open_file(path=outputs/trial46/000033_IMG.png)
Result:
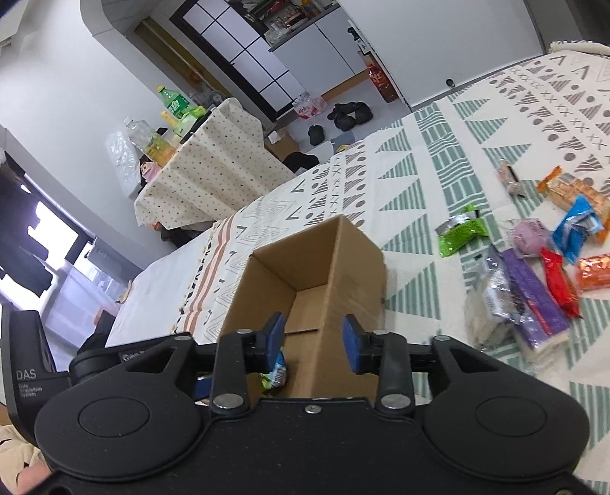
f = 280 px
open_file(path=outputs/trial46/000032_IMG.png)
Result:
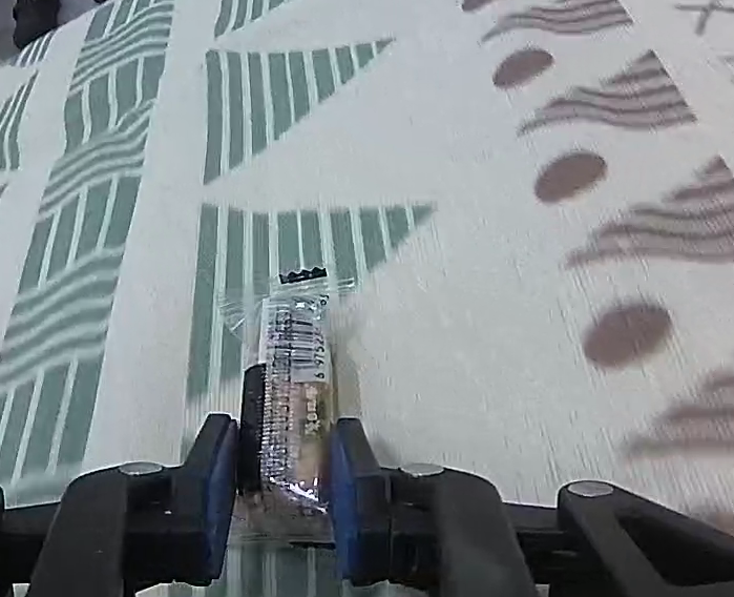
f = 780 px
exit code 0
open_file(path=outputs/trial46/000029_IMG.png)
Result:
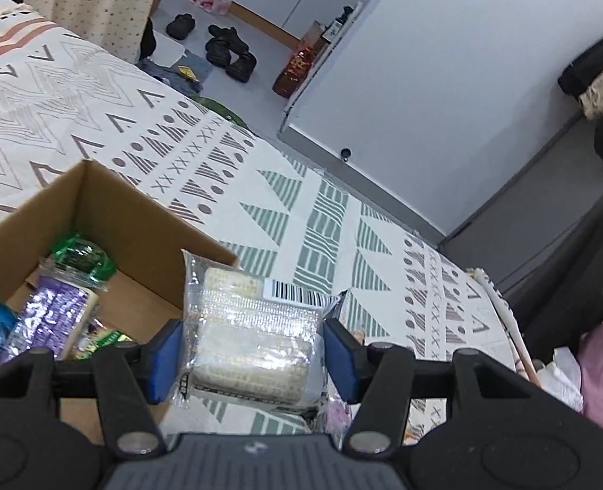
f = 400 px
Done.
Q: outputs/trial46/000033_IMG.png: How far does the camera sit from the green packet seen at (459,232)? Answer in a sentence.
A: The z-distance from the camera to the green packet seen at (459,232) is 10.8 inches.
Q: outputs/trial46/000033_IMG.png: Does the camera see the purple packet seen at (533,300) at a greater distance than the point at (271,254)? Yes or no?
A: no
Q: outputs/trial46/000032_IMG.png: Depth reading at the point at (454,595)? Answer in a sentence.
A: The camera is separated from the point at (454,595) by 2.8 inches.
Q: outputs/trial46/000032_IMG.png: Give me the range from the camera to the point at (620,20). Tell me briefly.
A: The depth at the point at (620,20) is 8.2 inches.
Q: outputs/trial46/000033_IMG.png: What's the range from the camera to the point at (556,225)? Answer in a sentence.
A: The point at (556,225) appears at a camera distance of 8.3 inches.
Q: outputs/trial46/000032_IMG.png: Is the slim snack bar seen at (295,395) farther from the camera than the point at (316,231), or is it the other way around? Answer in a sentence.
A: Looking at the slim snack bar seen at (295,395) and the point at (316,231), the one further back is the point at (316,231).
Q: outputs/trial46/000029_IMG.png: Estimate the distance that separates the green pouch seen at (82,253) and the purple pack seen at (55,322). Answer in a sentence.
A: The distance from the green pouch seen at (82,253) to the purple pack seen at (55,322) is 2.8 inches.
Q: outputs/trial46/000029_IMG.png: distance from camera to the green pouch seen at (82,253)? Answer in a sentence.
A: Relative to the camera, the green pouch seen at (82,253) sits at a depth of 11.2 inches.
